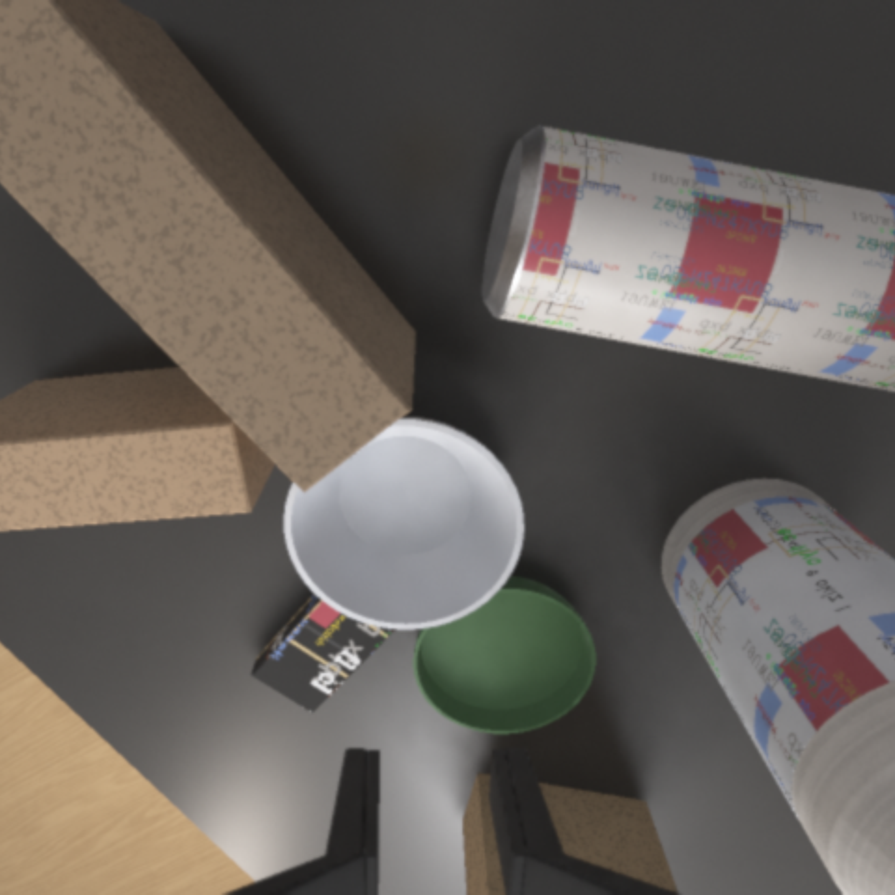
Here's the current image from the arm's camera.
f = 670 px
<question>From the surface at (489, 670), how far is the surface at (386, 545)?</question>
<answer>7.5 centimetres</answer>
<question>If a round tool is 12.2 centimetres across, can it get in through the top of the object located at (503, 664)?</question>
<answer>no</answer>
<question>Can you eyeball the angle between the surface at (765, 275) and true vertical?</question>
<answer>88°</answer>
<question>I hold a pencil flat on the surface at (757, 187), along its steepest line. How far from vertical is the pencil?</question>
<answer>35°</answer>
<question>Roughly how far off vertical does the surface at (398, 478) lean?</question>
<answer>90°</answer>
